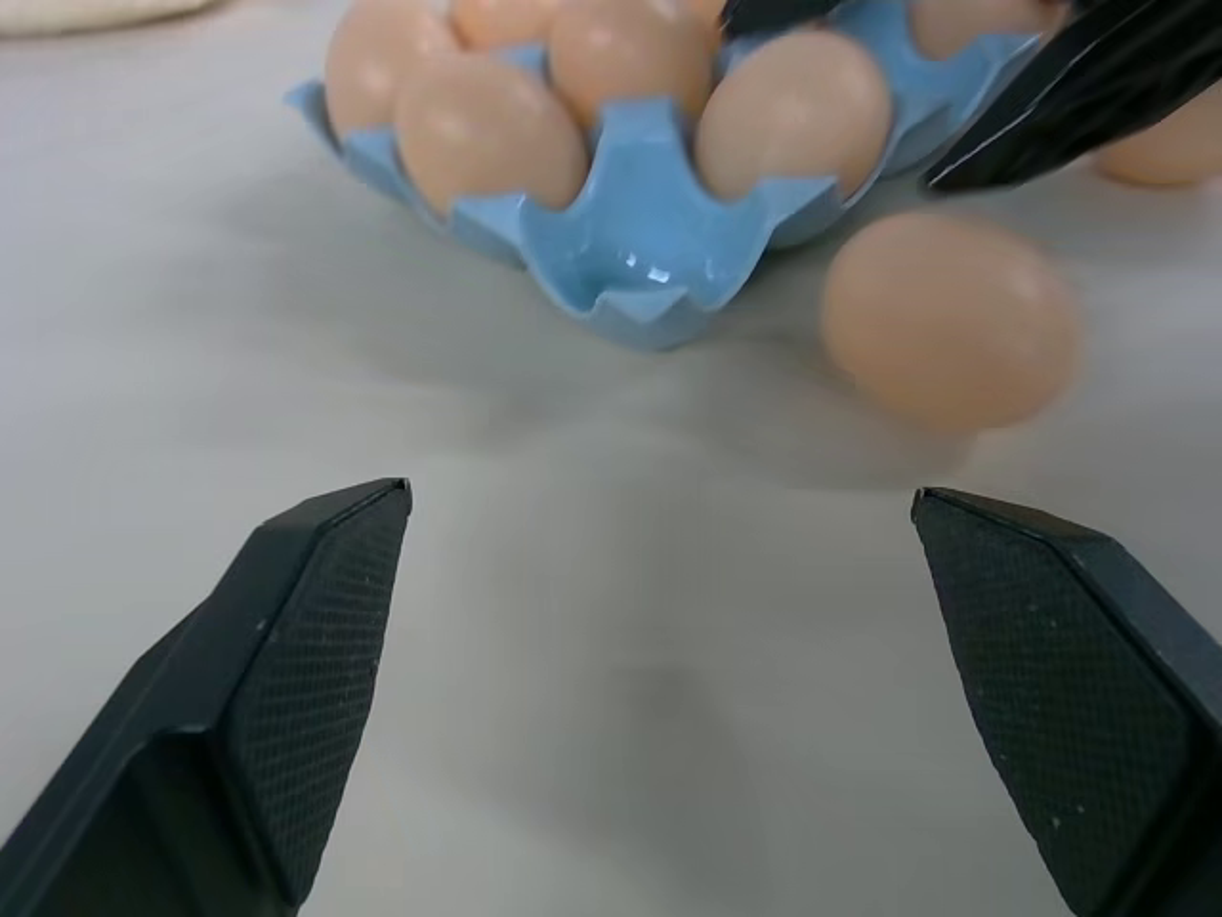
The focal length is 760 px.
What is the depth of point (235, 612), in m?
0.064
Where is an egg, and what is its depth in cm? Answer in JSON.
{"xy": [951, 323], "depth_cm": 12.5}
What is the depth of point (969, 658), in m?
0.088
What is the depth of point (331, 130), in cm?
19.3
